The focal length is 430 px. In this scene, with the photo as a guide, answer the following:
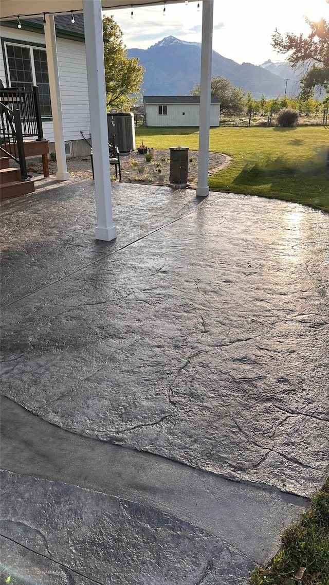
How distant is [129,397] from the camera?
7.94 feet

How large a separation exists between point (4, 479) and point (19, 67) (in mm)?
10965

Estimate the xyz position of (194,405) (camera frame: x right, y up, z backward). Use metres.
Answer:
(0.16, -0.62, -2.35)

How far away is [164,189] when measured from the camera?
8188 mm

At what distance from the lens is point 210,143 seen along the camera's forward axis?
1859 centimetres

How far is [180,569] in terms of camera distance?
1.49 meters

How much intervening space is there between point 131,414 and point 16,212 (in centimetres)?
509

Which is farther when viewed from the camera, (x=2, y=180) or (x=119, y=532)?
(x=2, y=180)

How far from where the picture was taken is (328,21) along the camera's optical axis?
670 inches

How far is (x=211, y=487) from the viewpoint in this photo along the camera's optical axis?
1837 mm

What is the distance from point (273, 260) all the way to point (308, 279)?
0.58m

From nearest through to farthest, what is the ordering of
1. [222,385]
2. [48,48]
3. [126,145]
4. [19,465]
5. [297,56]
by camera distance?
[19,465], [222,385], [48,48], [126,145], [297,56]

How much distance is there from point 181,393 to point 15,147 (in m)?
7.31

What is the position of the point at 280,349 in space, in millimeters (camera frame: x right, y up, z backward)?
(787, -384, -2904)

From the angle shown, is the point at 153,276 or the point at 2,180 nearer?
the point at 153,276

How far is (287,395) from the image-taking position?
243cm

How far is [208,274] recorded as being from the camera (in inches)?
165

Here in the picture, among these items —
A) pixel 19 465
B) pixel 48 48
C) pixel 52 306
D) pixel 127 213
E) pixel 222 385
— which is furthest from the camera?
pixel 48 48

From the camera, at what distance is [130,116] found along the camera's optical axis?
13.3 metres

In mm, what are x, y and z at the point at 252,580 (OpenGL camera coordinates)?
(296, -969, -1444)

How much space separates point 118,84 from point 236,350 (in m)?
20.6

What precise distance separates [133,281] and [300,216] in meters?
3.46

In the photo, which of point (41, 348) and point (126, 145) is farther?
point (126, 145)
